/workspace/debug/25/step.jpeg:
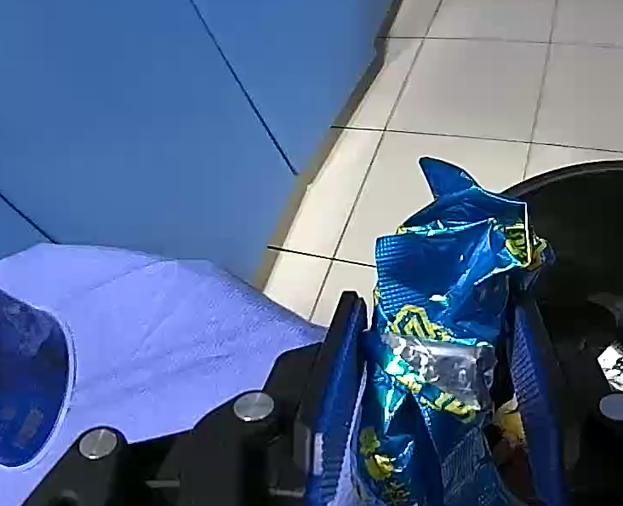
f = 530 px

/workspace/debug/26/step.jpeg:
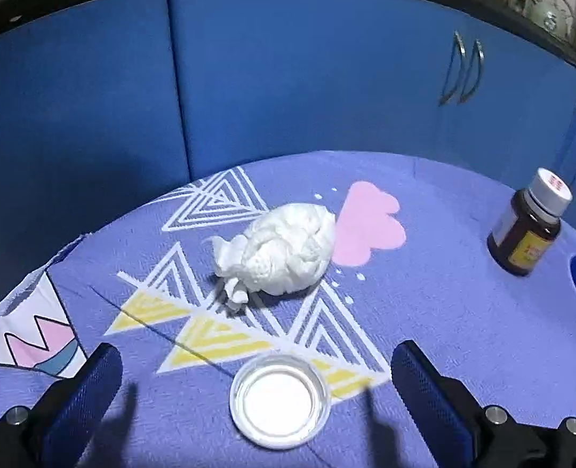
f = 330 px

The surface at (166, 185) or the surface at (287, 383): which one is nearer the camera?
The surface at (287, 383)
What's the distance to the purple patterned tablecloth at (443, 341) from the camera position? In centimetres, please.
15.5 centimetres
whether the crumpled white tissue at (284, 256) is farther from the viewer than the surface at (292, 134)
No
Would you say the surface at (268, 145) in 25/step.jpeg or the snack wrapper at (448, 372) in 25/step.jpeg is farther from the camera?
The surface at (268, 145) in 25/step.jpeg
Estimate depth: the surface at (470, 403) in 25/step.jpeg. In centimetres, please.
9.8 centimetres
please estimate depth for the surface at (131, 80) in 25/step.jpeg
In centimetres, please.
60.6 centimetres
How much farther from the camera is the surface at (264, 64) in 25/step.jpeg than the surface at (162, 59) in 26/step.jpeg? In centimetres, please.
60.4 centimetres
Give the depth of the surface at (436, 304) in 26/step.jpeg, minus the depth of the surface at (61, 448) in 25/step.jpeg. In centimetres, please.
-2.8 centimetres
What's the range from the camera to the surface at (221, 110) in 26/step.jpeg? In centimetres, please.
27.3 centimetres
